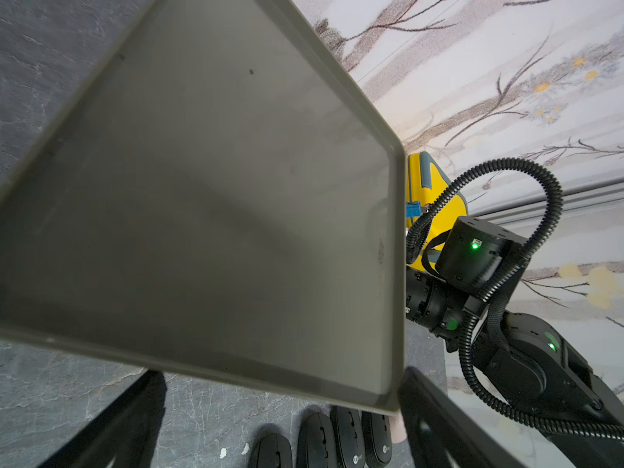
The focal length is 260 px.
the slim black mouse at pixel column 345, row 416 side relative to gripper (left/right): Right.
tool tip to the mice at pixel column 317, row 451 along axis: 0.124 m.
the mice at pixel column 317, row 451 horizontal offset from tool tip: 0.049 m right.
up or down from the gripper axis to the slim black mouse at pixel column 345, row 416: Down.
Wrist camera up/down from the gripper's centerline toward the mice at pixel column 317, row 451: Down.
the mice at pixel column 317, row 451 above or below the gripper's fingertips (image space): Below.
